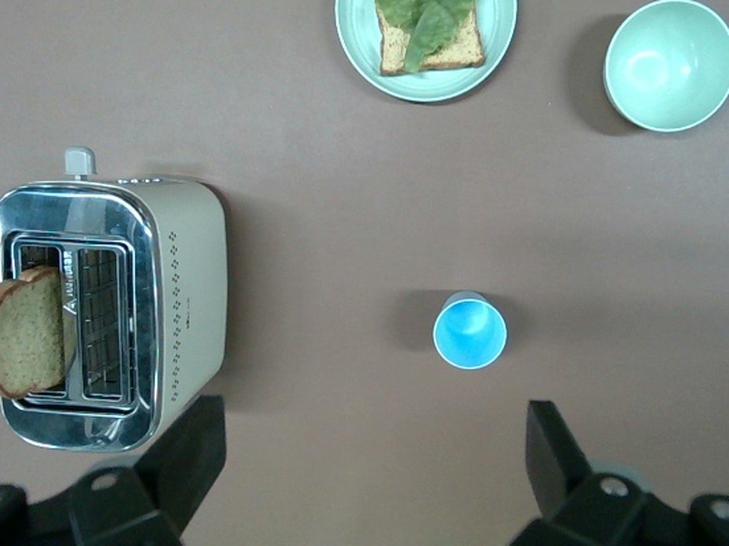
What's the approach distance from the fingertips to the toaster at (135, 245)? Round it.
Approximately 29 centimeters.

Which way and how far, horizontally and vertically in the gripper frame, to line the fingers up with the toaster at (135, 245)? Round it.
Move the gripper 23 centimeters left and 3 centimeters up.

